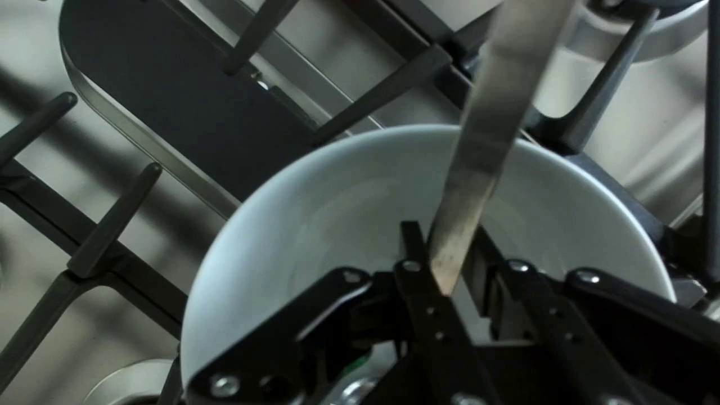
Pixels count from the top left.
Query: what is distance of the spot at (445, 325) to the camera
Result: About 9.4 cm.
Query: What's the range from the camera to the spot at (412, 217)?
Result: About 18.2 cm.
Query: How far into the scene is the spot at (223, 359), counting from the camera?
Result: About 8.9 cm.
Query: which is deeper the spot at (229, 106) or the spot at (576, 120)
Result: The spot at (229, 106).
